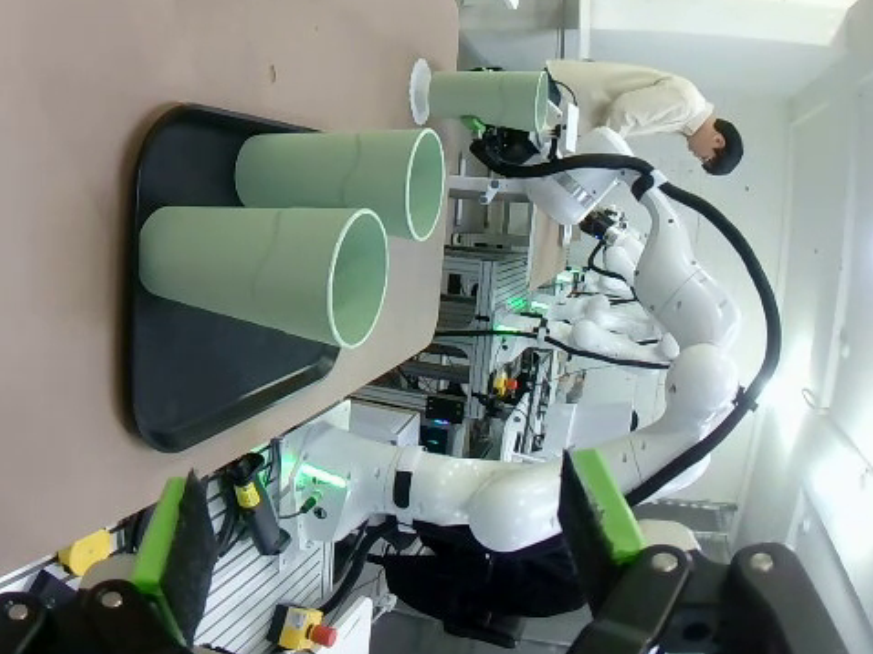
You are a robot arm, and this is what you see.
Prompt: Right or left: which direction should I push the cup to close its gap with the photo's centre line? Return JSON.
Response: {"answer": "right"}

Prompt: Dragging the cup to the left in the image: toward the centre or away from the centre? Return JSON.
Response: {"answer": "away from the centre"}

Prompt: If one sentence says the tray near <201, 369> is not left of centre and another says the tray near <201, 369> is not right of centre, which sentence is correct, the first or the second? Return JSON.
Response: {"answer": "the second"}

